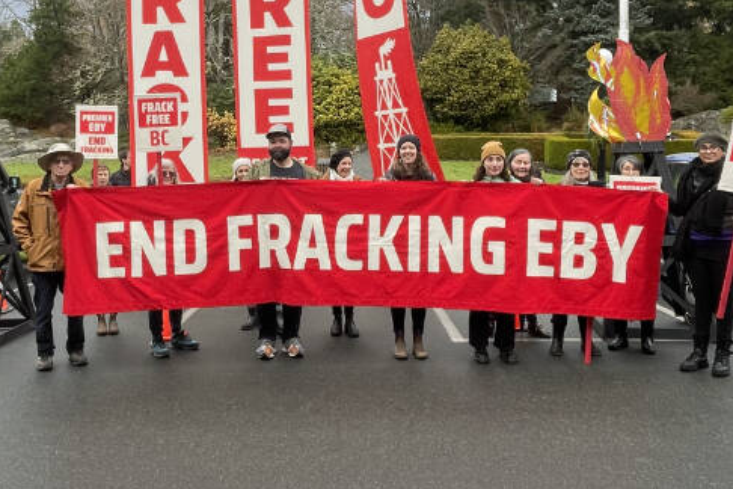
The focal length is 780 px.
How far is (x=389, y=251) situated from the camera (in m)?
6.45

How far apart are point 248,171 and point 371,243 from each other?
171 cm

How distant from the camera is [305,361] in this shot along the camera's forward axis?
257 inches

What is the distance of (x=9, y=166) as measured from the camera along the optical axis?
2508 cm

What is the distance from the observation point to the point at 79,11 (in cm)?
3085

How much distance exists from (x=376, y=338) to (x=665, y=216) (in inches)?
105

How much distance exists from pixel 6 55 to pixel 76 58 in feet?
22.3

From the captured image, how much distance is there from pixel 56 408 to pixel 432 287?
294 centimetres

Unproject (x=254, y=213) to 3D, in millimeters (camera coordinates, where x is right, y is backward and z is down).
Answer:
(-942, -6417, -273)

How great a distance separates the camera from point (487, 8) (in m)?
34.5

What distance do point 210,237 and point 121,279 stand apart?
32.0 inches

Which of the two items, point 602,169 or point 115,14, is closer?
point 602,169

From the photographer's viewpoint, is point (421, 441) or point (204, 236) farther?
point (204, 236)

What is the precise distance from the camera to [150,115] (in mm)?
9102

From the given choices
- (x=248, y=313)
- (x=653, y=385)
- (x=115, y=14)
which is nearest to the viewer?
(x=653, y=385)

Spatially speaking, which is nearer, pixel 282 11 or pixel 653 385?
pixel 653 385

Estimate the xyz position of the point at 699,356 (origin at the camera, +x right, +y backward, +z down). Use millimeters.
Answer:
(2502, -6384, 806)

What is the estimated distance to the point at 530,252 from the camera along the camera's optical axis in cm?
636

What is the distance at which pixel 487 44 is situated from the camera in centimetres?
2823

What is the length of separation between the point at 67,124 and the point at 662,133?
30565mm

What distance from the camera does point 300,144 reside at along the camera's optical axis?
9.04 metres

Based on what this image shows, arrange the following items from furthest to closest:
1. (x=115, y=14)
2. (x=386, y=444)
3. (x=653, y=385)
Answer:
(x=115, y=14) > (x=653, y=385) > (x=386, y=444)

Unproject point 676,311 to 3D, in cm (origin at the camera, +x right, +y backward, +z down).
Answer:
(277, -751, 55)
